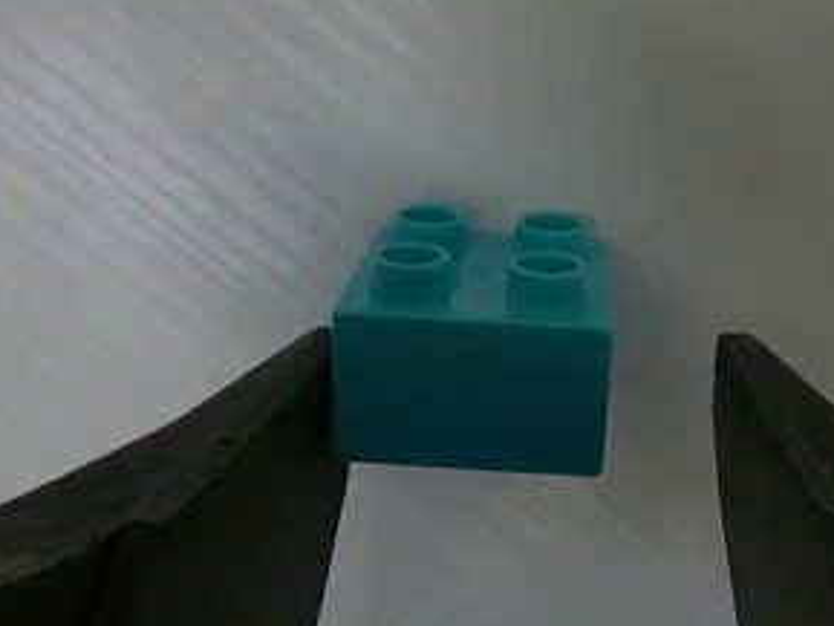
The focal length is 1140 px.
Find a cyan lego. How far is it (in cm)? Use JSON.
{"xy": [480, 350], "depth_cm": 12.2}
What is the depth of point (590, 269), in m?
0.14
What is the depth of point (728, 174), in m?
0.15
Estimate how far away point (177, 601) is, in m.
0.08
